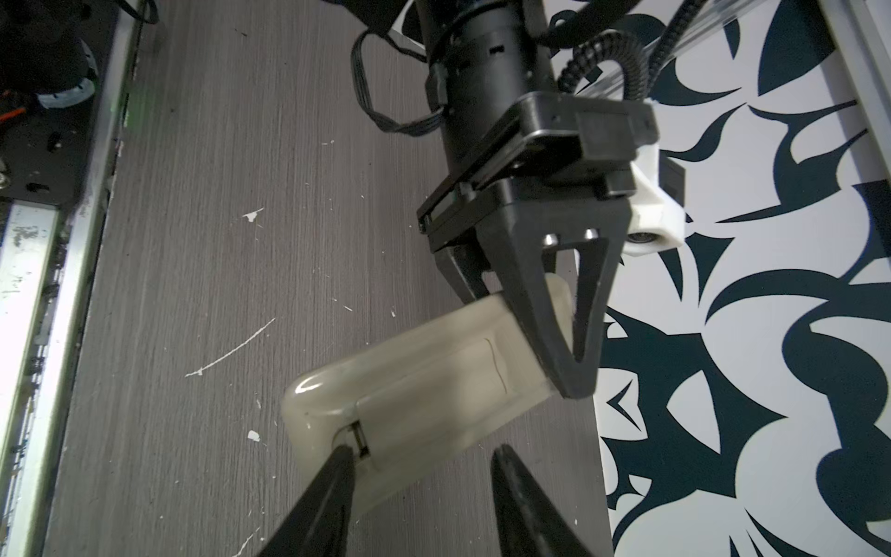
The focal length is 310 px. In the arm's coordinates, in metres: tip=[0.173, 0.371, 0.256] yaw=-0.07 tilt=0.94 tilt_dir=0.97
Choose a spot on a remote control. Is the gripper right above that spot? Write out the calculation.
Remote control: pixel (424, 380)
Spot straight below the gripper: (397, 452)
Offset right in the picture ~ 0.009 m
Offset up in the picture ~ 0.022 m
Picture right, in the arm's axes = (cos(yaw), sin(yaw)) = (cos(-0.07), sin(-0.07)) = (0.998, -0.070)
Picture up, in the arm's axes = (-sin(yaw), cos(yaw)) = (0.070, 0.998)
Move = offset right * picture right + offset up * picture up = 0.009 * (0.998, -0.070) + 0.022 * (0.070, 0.998) = (0.011, 0.021) m
Goal = tip + move = (0.173, 0.371) + (0.011, 0.021) = (0.184, 0.392) m
Length of the move = sqrt(0.011**2 + 0.021**2) = 0.024 m
Lined up (within 0.02 m)? 0.024 >= 0.02, so no
